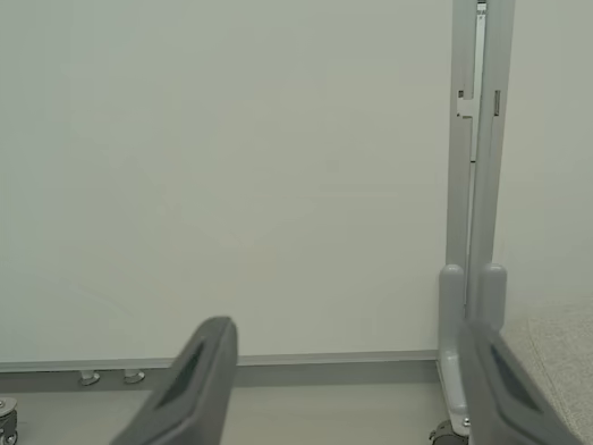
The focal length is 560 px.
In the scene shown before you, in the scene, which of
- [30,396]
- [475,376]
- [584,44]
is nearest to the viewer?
[475,376]

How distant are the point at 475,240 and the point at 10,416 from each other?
79.6cm

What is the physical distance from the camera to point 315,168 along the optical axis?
33.40 inches

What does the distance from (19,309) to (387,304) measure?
63.3cm

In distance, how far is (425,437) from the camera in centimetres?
82.3

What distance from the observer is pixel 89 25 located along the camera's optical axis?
81.3 cm

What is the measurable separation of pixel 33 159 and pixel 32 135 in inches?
1.43

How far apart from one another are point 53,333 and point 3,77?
425 mm

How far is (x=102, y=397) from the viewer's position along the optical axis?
100.5 centimetres

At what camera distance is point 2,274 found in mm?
951

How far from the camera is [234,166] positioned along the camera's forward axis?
85.9 centimetres

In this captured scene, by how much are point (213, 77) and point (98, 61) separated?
0.542ft

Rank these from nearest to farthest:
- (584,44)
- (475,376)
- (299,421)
(475,376) < (584,44) < (299,421)

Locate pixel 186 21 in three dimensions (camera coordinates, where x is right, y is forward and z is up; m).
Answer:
(-0.148, 0.800, 0.270)

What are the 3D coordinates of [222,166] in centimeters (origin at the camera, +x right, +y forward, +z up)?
(-11.0, 86.0, 8.1)

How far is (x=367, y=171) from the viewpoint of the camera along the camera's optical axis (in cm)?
84.2

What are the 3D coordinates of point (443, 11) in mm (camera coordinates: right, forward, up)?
(197, 766, 278)

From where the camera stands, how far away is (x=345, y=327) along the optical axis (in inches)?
36.49

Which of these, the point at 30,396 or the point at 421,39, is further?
the point at 30,396

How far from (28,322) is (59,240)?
178 mm

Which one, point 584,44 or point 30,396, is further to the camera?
point 30,396

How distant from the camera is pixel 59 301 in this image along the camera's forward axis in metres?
0.960
